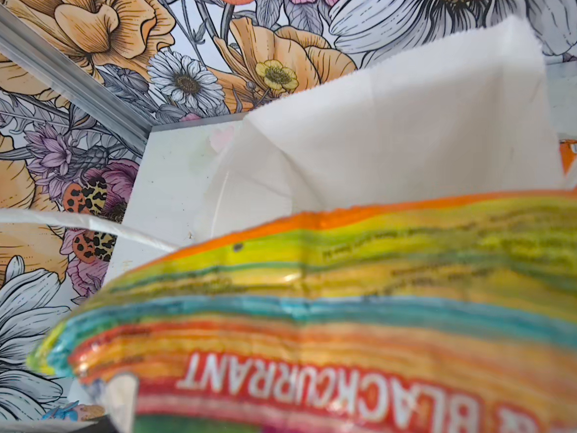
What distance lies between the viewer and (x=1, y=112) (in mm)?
569

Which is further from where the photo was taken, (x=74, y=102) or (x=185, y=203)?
(x=74, y=102)

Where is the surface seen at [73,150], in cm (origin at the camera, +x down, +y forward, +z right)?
(-10.4, 65.0, -38.0)

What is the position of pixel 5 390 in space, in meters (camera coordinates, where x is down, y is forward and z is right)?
(0.259, 0.538, -0.444)

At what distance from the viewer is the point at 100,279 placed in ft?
2.223

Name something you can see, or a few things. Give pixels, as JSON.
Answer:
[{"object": "rainbow-striped blackcurrant snack packet", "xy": [369, 330]}]

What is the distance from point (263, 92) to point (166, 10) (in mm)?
160

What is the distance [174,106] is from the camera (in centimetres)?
67.0

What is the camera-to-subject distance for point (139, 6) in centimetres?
48.8

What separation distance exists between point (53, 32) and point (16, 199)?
0.802ft

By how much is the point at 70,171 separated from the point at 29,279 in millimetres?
187

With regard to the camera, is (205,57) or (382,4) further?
(205,57)

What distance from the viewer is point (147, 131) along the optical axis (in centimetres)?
74.7

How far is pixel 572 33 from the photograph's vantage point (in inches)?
14.26

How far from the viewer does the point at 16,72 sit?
59.0cm

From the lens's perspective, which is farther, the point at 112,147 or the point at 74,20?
the point at 112,147

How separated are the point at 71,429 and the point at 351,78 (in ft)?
0.608

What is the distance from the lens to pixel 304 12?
42.8 cm
